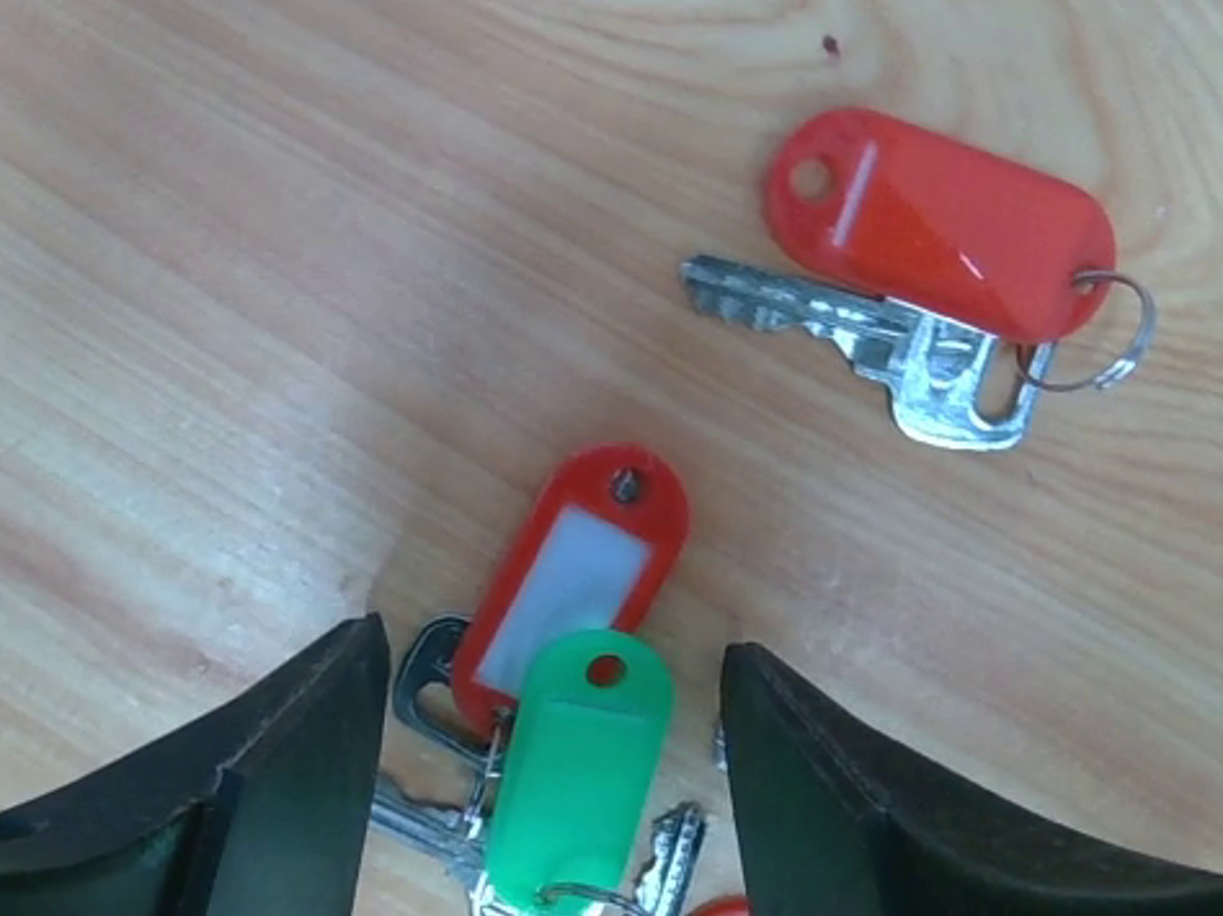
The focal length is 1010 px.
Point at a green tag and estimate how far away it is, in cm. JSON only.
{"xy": [597, 697], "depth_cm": 14.8}
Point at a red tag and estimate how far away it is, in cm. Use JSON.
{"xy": [888, 207], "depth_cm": 13.5}
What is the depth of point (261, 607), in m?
0.153
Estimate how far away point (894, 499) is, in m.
0.147
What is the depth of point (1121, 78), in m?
0.134
